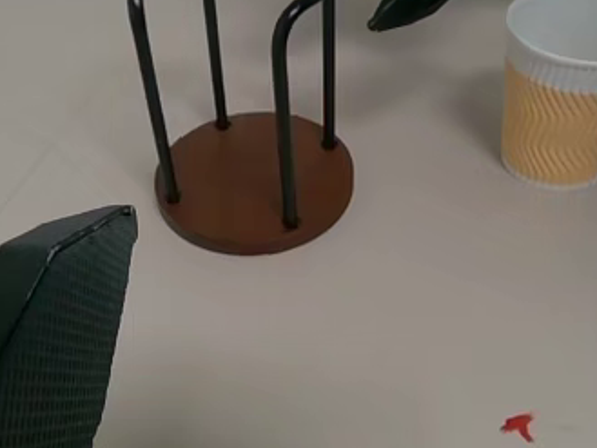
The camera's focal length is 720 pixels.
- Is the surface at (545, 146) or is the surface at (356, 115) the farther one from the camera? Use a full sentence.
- Comparing the surface at (356, 115) and the surface at (545, 146), the more distant object is the surface at (356, 115).
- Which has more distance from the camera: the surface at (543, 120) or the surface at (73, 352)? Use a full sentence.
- Out of the surface at (73, 352) and the surface at (543, 120), the one further from the camera is the surface at (543, 120).
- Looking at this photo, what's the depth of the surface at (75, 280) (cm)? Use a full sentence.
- The surface at (75, 280) sits 8.2cm from the camera.
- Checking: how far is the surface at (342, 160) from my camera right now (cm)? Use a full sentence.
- The z-distance from the camera to the surface at (342, 160) is 37.8cm.
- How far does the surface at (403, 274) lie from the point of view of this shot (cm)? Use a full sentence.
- Measured from the camera, the surface at (403, 274) is 33.0cm away.
